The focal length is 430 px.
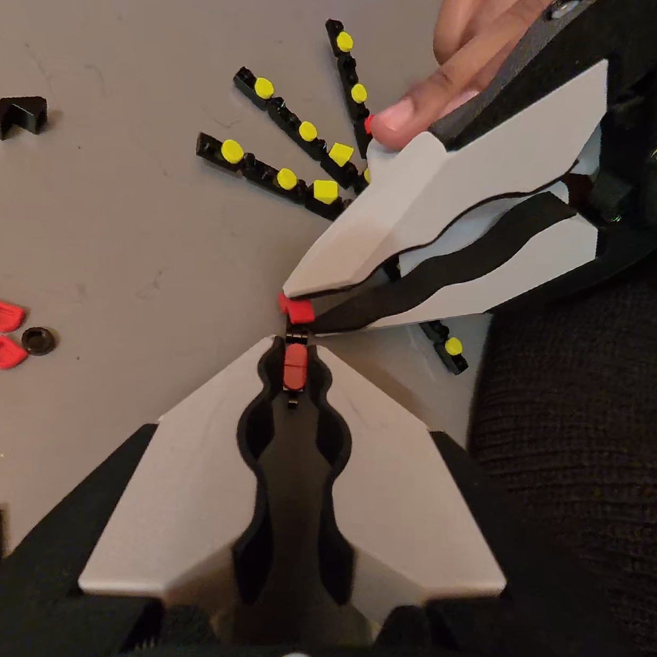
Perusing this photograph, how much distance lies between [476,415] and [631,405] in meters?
0.057

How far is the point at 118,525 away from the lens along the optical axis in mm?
67

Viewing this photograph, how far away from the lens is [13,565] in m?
0.059

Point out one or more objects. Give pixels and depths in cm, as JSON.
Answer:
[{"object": "grey table", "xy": [123, 12], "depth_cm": 18.0}, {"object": "black knit sleeve", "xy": [652, 429], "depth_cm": 15.3}]

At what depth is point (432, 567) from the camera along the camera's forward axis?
0.064 m

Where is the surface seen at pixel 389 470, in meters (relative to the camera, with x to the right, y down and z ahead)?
(0.012, 0.029, 0.082)

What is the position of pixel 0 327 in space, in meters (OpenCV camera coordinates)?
(-0.089, 0.001, 0.113)

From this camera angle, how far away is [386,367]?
0.615ft

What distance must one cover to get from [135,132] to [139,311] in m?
0.069

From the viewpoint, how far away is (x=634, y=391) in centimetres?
16.7

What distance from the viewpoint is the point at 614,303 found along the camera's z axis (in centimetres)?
19.6

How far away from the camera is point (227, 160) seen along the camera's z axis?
0.557 ft

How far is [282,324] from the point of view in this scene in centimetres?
16.6
